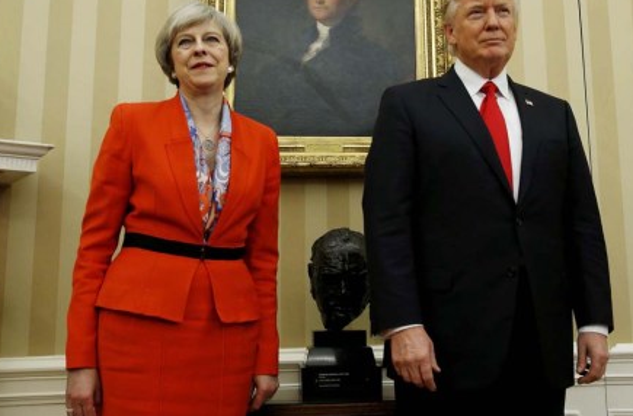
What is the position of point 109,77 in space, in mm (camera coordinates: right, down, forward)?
(-727, -460, 2626)

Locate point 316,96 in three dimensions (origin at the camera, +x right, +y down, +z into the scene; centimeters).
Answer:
(0, -40, 262)

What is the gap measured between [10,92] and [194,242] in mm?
1265

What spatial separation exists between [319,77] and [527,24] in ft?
2.69

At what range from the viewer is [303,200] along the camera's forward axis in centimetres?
262

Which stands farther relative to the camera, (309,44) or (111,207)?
(309,44)

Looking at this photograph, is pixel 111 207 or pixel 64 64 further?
pixel 64 64

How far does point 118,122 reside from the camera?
1.76m

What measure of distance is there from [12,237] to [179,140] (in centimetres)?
108

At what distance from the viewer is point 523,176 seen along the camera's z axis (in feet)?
5.29

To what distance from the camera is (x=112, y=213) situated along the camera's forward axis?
5.66 ft

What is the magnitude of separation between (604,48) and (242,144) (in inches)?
63.3

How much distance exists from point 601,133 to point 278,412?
1.58 meters

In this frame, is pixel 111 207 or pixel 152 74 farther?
pixel 152 74

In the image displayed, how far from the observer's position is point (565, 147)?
1717 mm

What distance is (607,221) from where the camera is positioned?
2.63 m

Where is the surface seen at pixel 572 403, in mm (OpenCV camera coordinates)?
(891, 680, 2548)

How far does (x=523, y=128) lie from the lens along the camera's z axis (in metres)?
1.68

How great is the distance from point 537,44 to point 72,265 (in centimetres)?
184

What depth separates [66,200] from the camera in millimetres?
2578

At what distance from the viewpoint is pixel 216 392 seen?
168 cm
